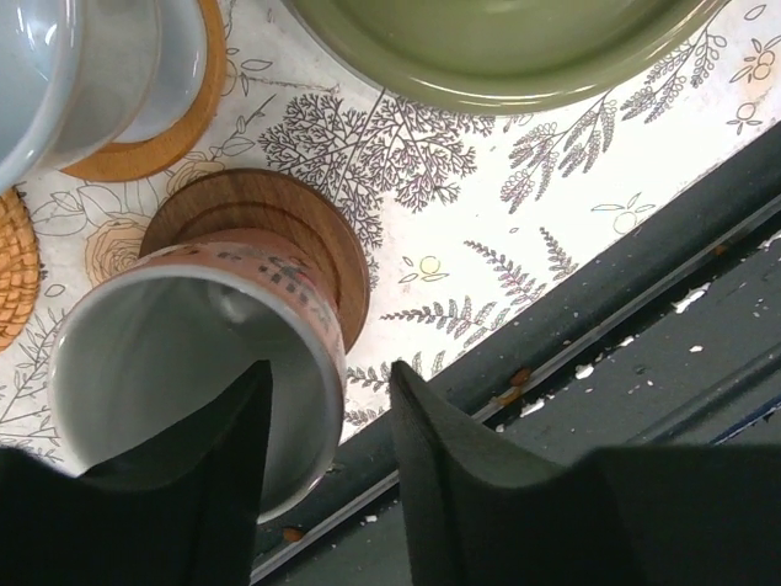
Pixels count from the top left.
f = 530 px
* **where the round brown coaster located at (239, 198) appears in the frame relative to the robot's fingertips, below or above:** above
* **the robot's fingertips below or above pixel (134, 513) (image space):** above
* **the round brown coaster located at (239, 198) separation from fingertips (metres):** 0.08
